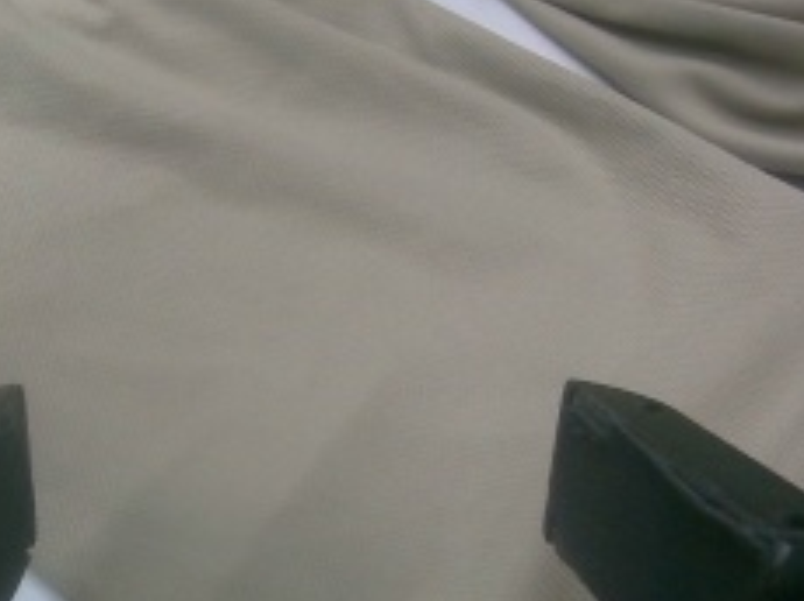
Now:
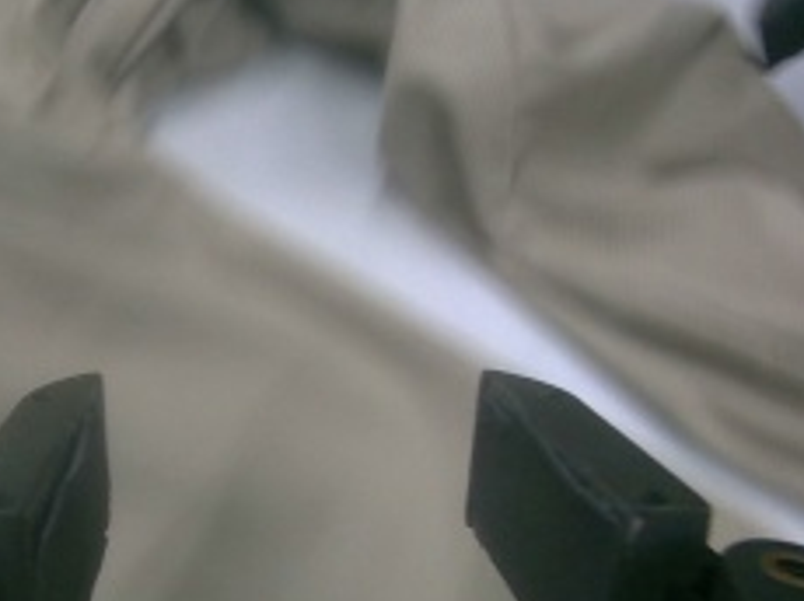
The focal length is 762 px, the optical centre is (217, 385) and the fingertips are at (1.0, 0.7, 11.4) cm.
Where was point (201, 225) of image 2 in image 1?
[404, 12]
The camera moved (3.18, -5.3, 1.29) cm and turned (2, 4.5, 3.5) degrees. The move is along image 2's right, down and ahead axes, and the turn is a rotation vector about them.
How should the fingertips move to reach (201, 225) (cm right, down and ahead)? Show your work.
Match in image 1: (404, 12)
Lens distortion: small
Corrected for the turn = (404, 12) rotated by (-2, -4.5, -3.5) degrees = (318, 41)
Shift in y = 41 − 225 = -184 px
Pixels from centre = 41 − 385 = -344 px
Depth = (focal length × move down − pixels from centre × move ahead) ÷ shift = (762 × (-5.3) − (-344) × 1.29) ÷ (-184) = (-4038.6 − (-443.76)) ÷ (-184) = -3594.84 ÷ (-184) = 19.5 cm
Right of the camera = (x − centre x) × depth ÷ focal length = (201 − 217) × 19.5 ÷ 762 = -0.4 cm
Down from the camera = (y − centre y) × depth ÷ focal length = (225 − 385) × 19.5 ÷ 762 = -4.1 cm
Offset = (right, down, depth) − fingertips = (-0.4, -4.1, 19.5) − (1.0, 0.7, 11.4) = (-1.4, -4.8, 8.1) cm
Would closing now pinch that exact spot? no
